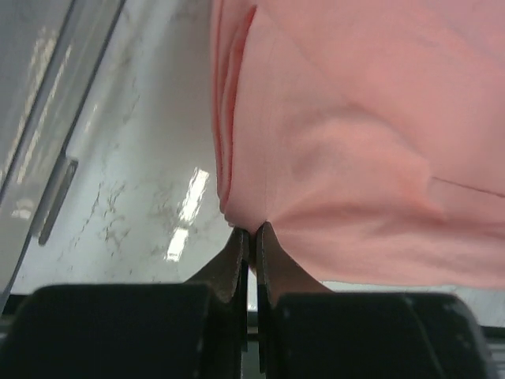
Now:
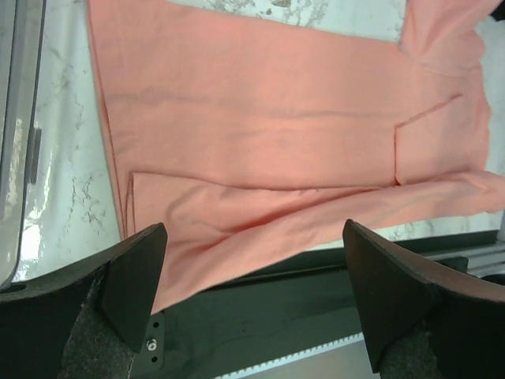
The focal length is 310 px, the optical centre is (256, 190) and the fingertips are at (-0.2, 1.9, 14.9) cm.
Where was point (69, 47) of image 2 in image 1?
[145, 12]
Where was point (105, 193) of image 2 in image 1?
[135, 210]
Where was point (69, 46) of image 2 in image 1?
[145, 11]
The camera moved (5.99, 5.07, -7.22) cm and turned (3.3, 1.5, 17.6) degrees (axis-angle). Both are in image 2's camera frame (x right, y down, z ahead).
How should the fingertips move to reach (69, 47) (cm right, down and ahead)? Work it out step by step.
Match in image 1: (145, 12)
Lens distortion: small
Without the rotation = (145, 12) rotated by (-3.3, -1.5, -17.6) degrees = (94, 75)
Shift in y = 75 - 47 = 28 px
Pixels from centre = 75 - 190 = -115 px
Depth = (focal length * move down - pixels from centre * move ahead) / shift = (310 * 5.07 - (-115) * (-7.22)) / 28 = (1571.7 - 830.3) / 28 = 741.4 / 28 = 26.5 cm
Right of the camera ~ -16.3 cm
Down from the camera ~ -12.4 cm
From the fingertips = (right, down, depth) - fingertips = (-16.3, -12.4, 26.5) - (-0.2, 1.9, 14.9) = (-16.1, -14.3, 11.6) cm
Is that point where the fingertips would close? no
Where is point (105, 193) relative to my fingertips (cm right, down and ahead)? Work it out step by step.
Match in image 1: (135, 210)
Lens distortion: small
Without the rotation = (135, 210) rotated by (-3.3, -1.5, -17.6) degrees = (139, 266)
Shift in y = 266 - 193 = 73 px
Pixels from centre = 266 - 190 = 76 px
Depth = (focal length * move down - pixels from centre * move ahead) / shift = (310 * 5.07 - 76 * (-7.22)) / 73 = (1571.7 - (-548.72)) / 73 = 2120.42 / 73 = 29.0 cm
Right of the camera ~ -14.3 cm
Down from the camera ~ 0.3 cm
From the fingertips = (right, down, depth) - fingertips = (-14.3, 0.3, 29.0) - (-0.2, 1.9, 14.9) = (-14.1, -1.6, 14.1) cm
Is that point where the fingertips would close? no
